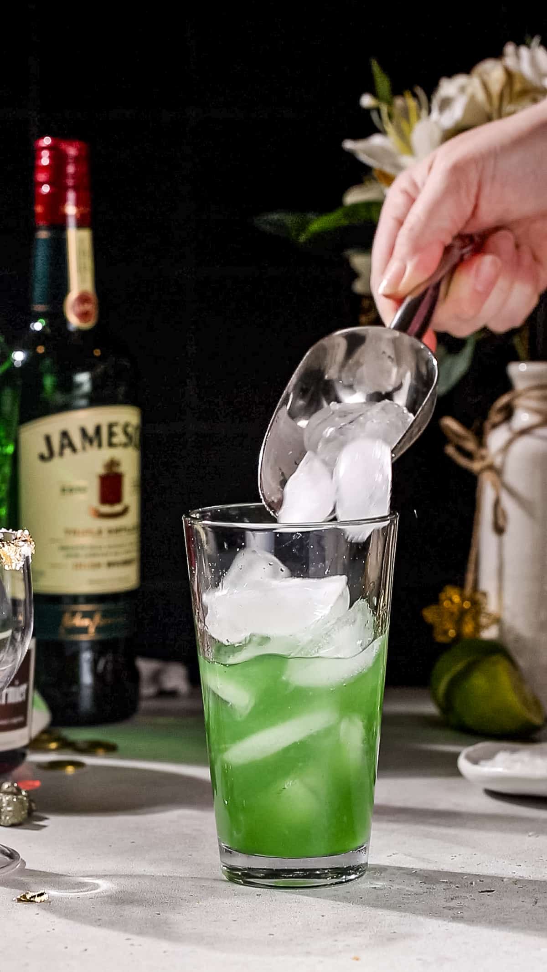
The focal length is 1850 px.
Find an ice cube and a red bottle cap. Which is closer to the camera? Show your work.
Ice cube: at (273, 608), depth ~ 69.0 cm
Red bottle cap: at (61, 183), depth ~ 92.2 cm
Compare the depths: 69.0 < 92.2
Closer: ice cube
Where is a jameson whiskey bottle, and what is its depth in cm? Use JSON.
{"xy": [76, 459], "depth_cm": 91.4}
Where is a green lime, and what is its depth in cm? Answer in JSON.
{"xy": [459, 664], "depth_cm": 91.5}
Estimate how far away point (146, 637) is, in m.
1.02
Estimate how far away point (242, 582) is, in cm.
69.7
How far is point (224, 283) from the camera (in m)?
1.01
